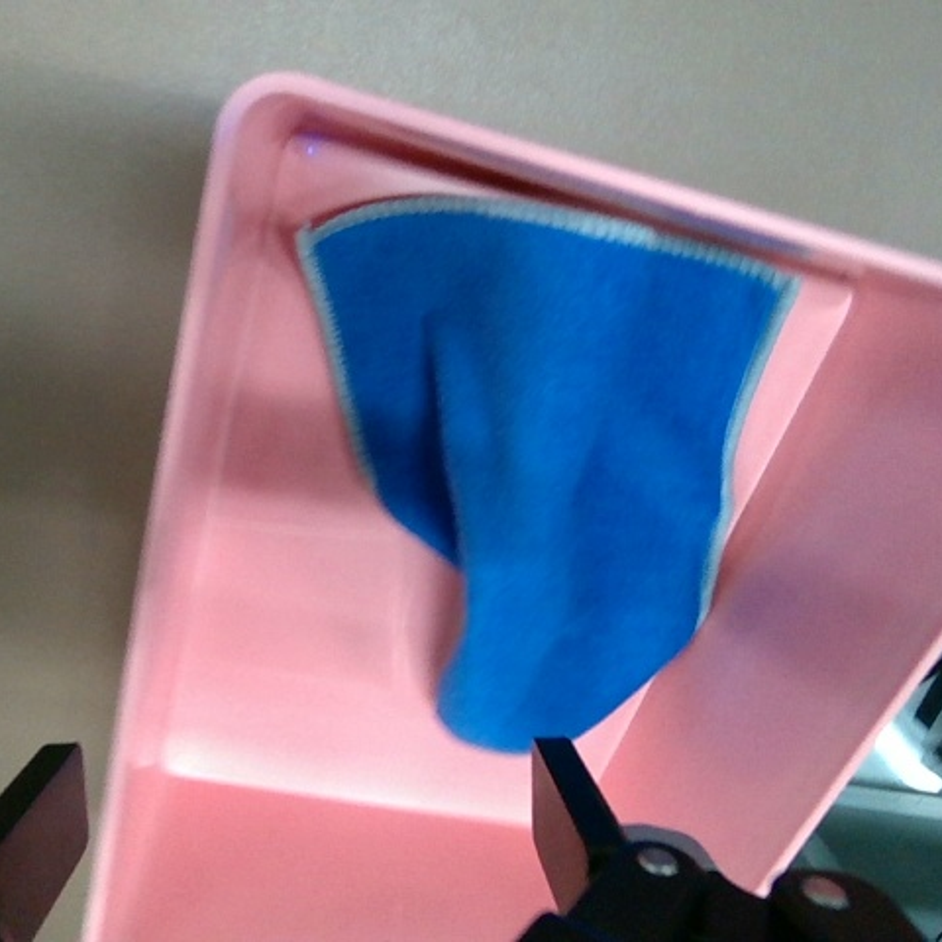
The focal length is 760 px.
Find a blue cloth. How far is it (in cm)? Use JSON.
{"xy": [554, 452], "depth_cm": 26.0}
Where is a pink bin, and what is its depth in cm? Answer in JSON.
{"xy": [301, 650], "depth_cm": 34.7}
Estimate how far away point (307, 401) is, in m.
0.296
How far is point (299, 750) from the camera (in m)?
0.373
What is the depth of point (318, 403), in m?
0.296
